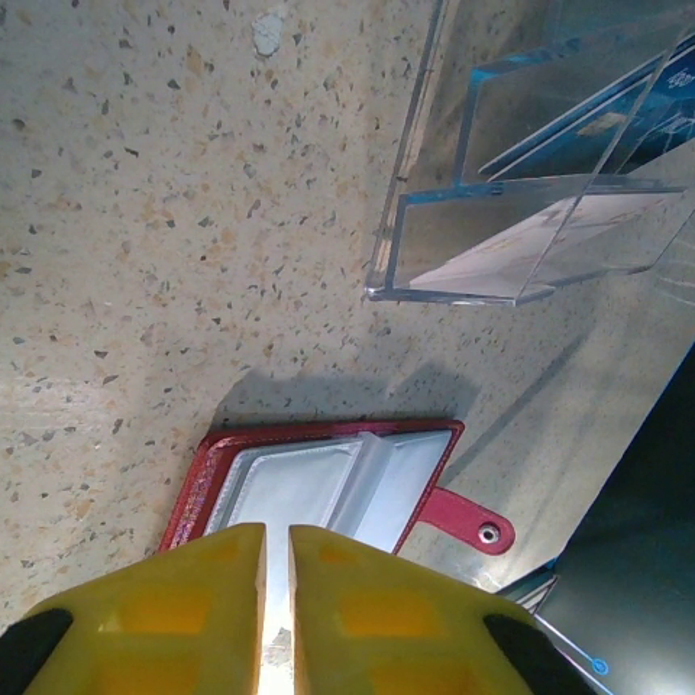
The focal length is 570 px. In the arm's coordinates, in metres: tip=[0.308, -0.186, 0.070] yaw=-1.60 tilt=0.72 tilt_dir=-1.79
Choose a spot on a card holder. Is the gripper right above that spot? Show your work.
Card holder: at (306, 485)
Going straight down, the gripper lands at: (110, 385)
Gap right in the picture ≈ 0.056 m
Gap up in the picture ≈ -0.066 m
Picture right, in the arm's axes = (cos(yaw), sin(yaw)) = (cos(-1.60), sin(-1.60)) = (-0.029, -1.000)
Picture up, in the arm's axes = (-sin(yaw), cos(yaw)) = (1.000, -0.029)
Move = gap right * picture right + gap up * picture up = 0.056 * (-0.029, -1.000) + (-0.066) * (1.000, -0.029) = (-0.068, -0.054) m
Target = tip + move = (0.308, -0.186) + (-0.068, -0.054) = (0.240, -0.240) m
Distance to move = sqrt((-0.068)^2 + (-0.054)^2) = 0.087 m
Lined up (within 0.02 m)? 0.087 >= 0.02, so no
